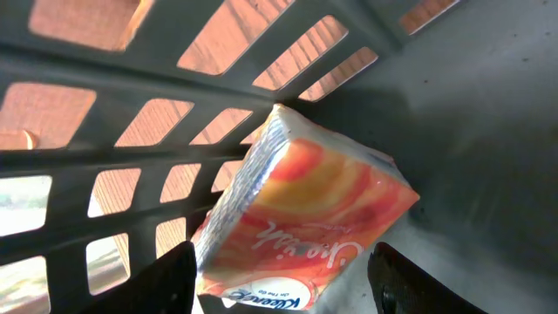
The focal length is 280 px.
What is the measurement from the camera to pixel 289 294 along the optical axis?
0.373 feet

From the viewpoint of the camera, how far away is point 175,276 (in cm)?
8.0

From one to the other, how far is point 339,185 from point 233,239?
4.2 centimetres

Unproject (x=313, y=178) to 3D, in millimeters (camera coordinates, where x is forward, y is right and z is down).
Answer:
(94, 11, 7)

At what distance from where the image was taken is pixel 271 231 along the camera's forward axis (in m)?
0.101

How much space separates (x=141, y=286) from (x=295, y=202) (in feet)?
0.169

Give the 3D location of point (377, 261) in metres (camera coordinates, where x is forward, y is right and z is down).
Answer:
(0.088, 0.030, 0.032)

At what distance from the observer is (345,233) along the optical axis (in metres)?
0.107

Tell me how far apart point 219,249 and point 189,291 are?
0.053ft

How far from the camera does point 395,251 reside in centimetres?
8.2

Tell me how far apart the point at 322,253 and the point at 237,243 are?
0.033 meters

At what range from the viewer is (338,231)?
106mm

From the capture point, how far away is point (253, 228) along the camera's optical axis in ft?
0.327

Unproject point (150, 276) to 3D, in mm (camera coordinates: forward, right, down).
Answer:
(69, -32, 29)

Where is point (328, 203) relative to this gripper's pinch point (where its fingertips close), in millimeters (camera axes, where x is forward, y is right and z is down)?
(5, 17, -18)

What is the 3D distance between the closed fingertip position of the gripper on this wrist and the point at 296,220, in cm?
1.4

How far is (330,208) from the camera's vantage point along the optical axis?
0.332 feet

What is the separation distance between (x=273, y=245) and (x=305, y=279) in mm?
22

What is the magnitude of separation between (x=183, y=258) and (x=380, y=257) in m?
0.060

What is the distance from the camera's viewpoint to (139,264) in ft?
0.372
